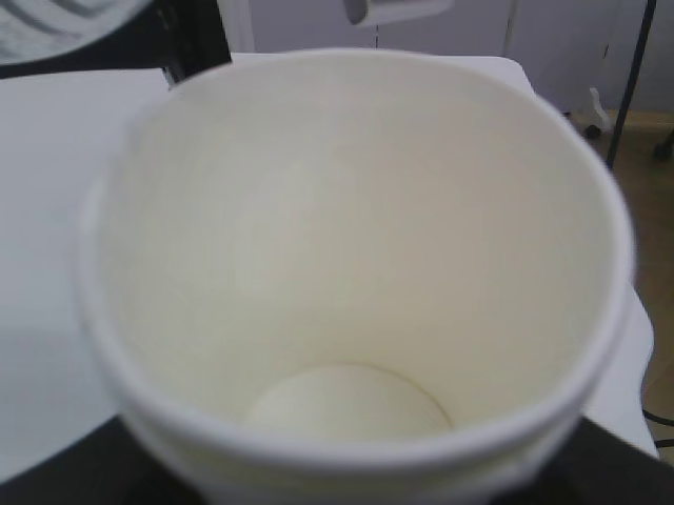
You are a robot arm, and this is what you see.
The depth of the spot at pixel (668, 315) is 43 inches.
The depth of the spot at pixel (126, 101) is 19 inches.
The depth of the spot at pixel (34, 162) is 16 inches.
The depth of the spot at pixel (494, 19) is 51 inches.
The depth of the spot at pixel (276, 33) is 50 inches.
The depth of the spot at pixel (643, 349) is 10 inches.
